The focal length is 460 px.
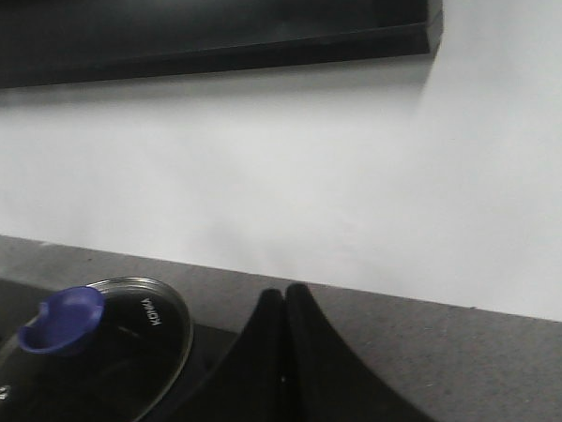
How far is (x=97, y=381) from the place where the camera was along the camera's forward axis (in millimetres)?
376

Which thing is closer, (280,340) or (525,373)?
(280,340)

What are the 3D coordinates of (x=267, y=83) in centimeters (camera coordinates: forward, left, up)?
(47.4, 1.4, 13.2)

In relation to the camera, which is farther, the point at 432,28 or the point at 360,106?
the point at 360,106

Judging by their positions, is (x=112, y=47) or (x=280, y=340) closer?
(x=280, y=340)

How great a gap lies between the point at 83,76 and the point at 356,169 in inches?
11.76

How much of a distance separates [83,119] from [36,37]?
0.426ft

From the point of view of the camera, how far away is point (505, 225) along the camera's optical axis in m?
0.447

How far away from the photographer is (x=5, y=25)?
51.8cm

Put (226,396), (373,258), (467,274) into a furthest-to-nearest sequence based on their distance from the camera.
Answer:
(373,258)
(467,274)
(226,396)

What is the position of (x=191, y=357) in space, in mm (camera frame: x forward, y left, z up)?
(368, 70, -116)

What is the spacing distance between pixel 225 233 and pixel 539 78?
411 mm

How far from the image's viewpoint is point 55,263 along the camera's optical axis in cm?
79.5

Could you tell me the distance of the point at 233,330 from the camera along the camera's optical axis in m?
0.575

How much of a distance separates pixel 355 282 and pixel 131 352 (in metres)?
0.286

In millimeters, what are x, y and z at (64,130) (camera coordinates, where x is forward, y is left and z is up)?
(644, 301, 112)

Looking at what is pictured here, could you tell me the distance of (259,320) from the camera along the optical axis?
0.308 feet

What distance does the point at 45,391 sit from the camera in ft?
1.253

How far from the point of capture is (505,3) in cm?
34.6

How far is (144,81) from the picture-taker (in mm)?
536

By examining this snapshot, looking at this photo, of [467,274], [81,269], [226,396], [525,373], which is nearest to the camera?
[226,396]

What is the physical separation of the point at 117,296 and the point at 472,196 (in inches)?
13.85

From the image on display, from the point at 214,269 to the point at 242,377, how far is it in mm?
621
